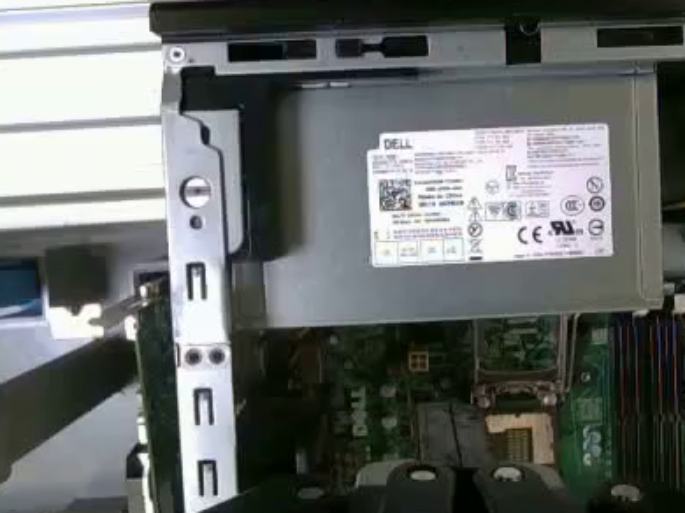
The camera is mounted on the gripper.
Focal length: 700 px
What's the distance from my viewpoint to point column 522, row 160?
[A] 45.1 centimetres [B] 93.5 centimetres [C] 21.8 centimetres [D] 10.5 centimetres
[C] 21.8 centimetres
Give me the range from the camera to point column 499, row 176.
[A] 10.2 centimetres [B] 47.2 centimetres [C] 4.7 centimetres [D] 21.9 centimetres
[D] 21.9 centimetres
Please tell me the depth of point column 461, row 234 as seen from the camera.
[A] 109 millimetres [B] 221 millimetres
[B] 221 millimetres
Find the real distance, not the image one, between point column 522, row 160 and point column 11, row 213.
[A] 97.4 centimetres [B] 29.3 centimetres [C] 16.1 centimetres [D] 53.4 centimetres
[B] 29.3 centimetres
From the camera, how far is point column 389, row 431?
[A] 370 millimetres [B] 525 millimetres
[A] 370 millimetres
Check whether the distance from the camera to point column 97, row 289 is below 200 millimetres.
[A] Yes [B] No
[B] No
